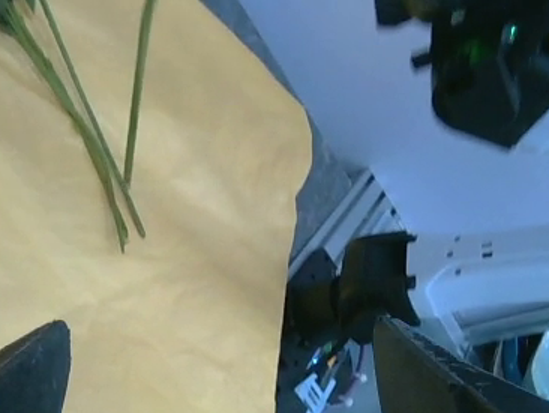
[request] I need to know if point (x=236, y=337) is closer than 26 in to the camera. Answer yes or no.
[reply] yes
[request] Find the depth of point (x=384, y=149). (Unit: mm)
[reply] Somewhere near 836 mm.
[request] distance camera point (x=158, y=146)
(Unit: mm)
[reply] It's 564 mm away.
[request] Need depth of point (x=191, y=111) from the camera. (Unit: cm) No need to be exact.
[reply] 62 cm or so.
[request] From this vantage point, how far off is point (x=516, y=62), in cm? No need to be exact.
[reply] About 32 cm.
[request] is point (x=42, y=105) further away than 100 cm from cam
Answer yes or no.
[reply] no
